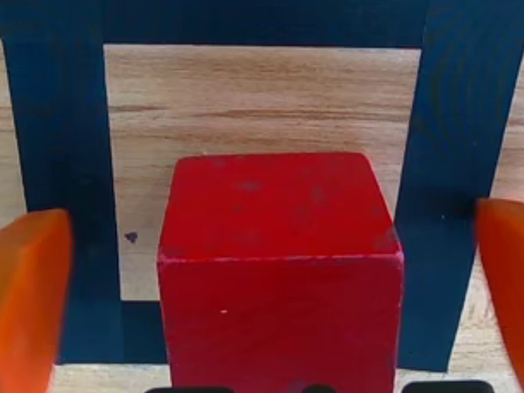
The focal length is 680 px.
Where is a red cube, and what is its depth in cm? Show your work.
Position in the image: (279, 266)
Edge pixels: (158, 283), (401, 274)
Size in the image = √((401 - 158)² + (283 - 274)²) = 243 px
Actual size ≈ 3.8 cm
Depth = focal length · actual size / size in the image = 680 · 3.8 / 243 = 10.6 cm
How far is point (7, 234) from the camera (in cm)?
12.2
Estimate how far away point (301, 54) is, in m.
0.133
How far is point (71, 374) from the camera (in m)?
0.174
